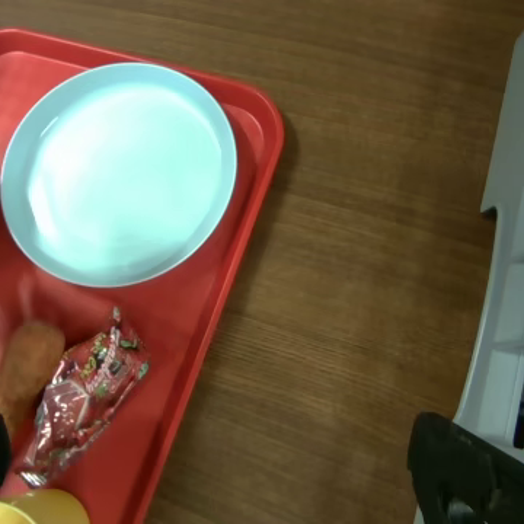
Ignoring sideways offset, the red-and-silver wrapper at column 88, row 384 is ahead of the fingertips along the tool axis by 18.6 centimeters.
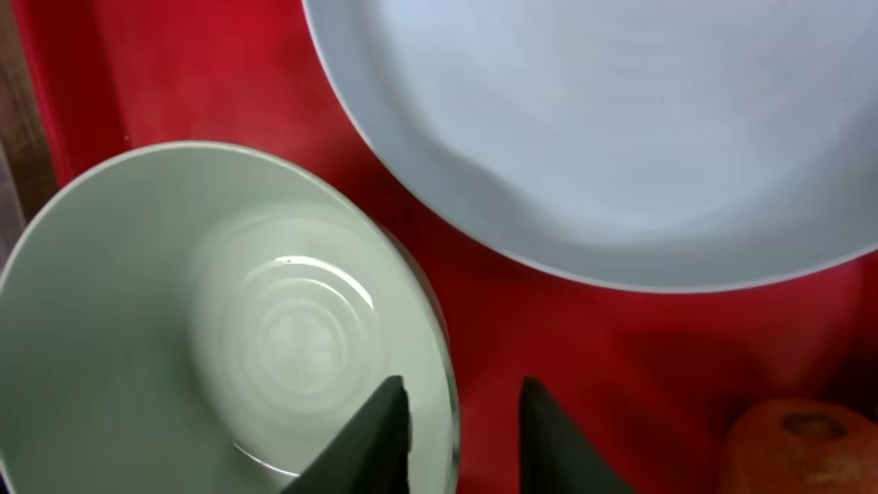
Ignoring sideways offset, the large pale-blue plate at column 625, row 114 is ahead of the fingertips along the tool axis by 6.0 centimeters.
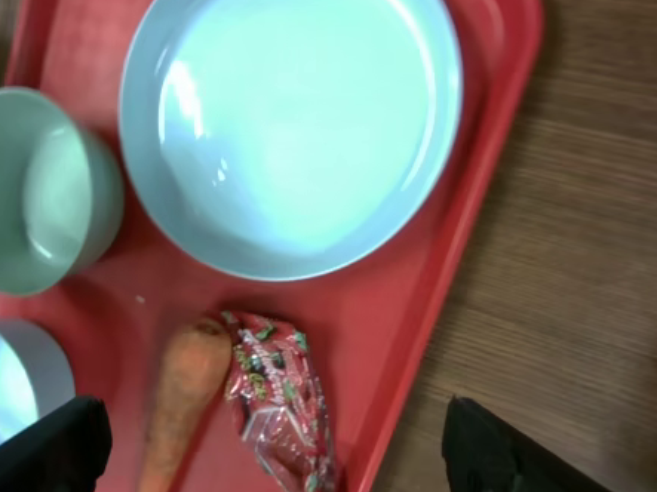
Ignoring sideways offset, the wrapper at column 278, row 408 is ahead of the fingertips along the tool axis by 13.2 centimeters.
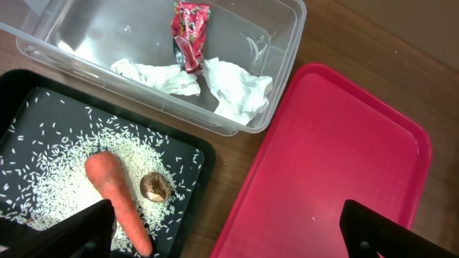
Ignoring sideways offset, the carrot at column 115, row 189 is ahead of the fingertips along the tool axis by 14.9 centimeters.
